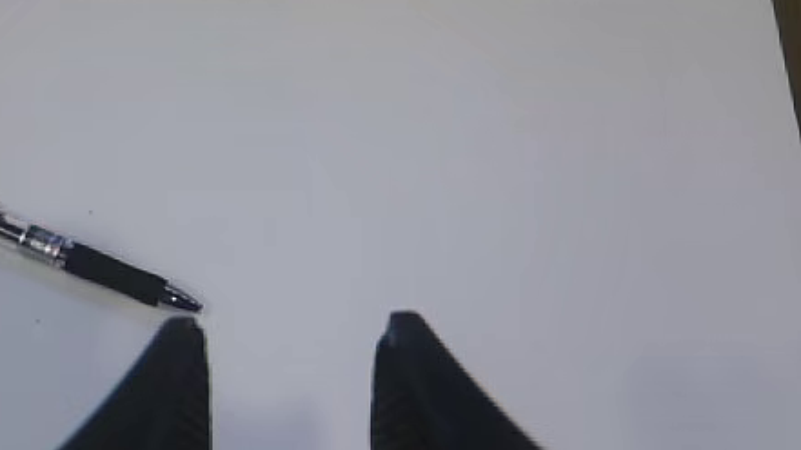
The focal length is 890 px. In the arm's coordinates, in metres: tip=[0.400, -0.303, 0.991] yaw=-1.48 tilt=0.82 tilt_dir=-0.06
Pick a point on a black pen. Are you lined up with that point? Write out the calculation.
Black pen: at (20, 234)
Going straight down, the gripper lands at: (181, 447)
Gap right in the image ≈ -0.063 m
Gap up in the image ≈ 0.076 m
Image right, in the arm's axes = (cos(yaw), sin(yaw)) = (cos(-1.48), sin(-1.48)) = (0.091, -0.996)
Image up, in the arm's axes = (-sin(yaw), cos(yaw)) = (0.996, 0.091)
Move = gap right × image right + gap up × image up = -0.063 × (0.091, -0.996) + 0.076 × (0.996, 0.091) = (0.070, 0.070) m
Goal = tip + move = (0.400, -0.303) + (0.070, 0.070) = (0.470, -0.233) m
Length of the move = √(0.070² + 0.070²) = 0.099 m
Lined up (within 0.02 m)? 0.099 ≥ 0.02, so no
